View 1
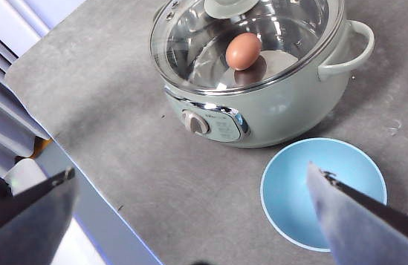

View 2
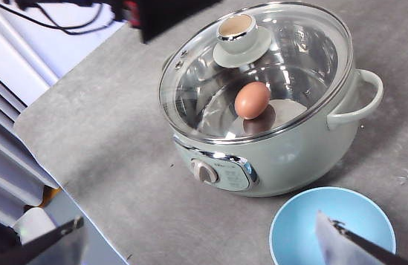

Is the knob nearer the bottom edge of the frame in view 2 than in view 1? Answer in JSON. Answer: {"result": "yes"}
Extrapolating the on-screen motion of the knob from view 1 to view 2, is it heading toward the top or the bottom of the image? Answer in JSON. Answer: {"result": "the bottom"}
